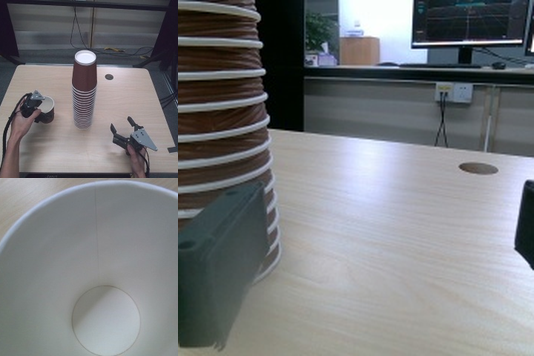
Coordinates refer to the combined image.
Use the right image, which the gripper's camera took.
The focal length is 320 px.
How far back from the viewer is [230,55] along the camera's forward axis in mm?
165

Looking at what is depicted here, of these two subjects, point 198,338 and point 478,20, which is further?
point 478,20

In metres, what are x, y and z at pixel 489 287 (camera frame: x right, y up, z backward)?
(0.085, -0.069, -0.201)

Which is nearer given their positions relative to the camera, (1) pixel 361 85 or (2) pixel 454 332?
(2) pixel 454 332

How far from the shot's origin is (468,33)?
1.71 metres

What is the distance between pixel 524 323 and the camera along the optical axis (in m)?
0.17

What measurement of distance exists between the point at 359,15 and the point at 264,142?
478.8cm

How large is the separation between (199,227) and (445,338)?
141 millimetres

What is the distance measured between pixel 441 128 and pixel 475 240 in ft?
4.58

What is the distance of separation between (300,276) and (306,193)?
141mm

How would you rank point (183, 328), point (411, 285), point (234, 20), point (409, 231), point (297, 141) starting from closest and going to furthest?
point (183, 328) → point (234, 20) → point (411, 285) → point (409, 231) → point (297, 141)

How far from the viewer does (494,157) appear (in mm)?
464

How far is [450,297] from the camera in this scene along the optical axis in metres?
0.19

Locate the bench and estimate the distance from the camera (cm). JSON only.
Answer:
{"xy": [406, 245], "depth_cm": 24.8}

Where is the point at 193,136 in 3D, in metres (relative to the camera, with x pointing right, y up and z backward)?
(-0.080, 0.020, -0.161)

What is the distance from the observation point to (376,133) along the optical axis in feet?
5.72

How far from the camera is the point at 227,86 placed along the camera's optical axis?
0.547 ft

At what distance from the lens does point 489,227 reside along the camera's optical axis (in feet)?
0.89
